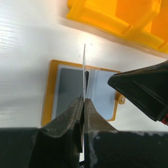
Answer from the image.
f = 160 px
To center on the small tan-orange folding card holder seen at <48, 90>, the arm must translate left.
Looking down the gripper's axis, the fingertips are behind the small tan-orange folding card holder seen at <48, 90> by 55 mm.
